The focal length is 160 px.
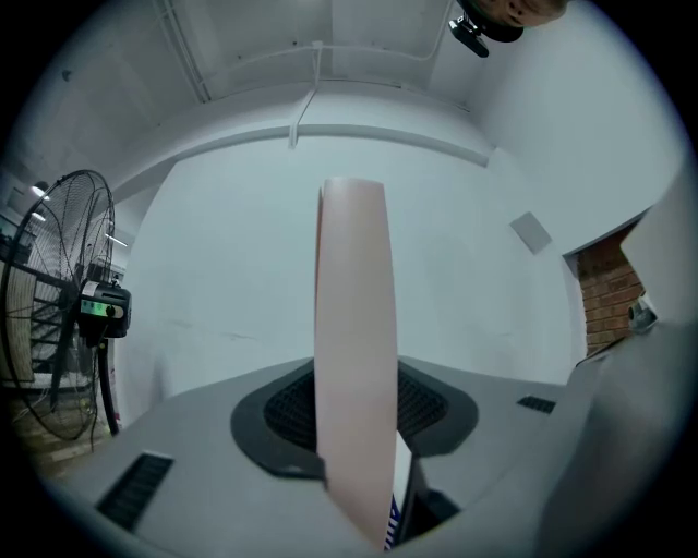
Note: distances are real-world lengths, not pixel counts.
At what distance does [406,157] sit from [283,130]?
0.716 meters

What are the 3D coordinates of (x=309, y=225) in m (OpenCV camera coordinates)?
(-0.150, -0.198, 0.593)

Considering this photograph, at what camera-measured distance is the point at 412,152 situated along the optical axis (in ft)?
2.477

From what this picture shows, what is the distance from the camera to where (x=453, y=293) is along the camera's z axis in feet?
1.786

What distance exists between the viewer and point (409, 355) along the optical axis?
48.2cm

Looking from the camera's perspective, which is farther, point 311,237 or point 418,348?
point 311,237

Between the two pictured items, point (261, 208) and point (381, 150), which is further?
point (381, 150)

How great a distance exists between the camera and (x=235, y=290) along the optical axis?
515mm

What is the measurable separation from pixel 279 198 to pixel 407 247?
556mm

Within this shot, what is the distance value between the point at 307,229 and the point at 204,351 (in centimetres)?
59.1

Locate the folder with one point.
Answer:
(354, 350)

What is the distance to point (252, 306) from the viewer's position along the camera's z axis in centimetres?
50.3

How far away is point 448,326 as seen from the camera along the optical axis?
512mm

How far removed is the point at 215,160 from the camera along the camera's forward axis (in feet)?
2.324

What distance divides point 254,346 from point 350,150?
3.175 ft

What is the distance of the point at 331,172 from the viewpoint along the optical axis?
0.674 metres

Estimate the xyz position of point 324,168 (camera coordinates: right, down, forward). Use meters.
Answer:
(-0.115, -0.511, 0.681)

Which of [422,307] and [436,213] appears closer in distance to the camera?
[422,307]
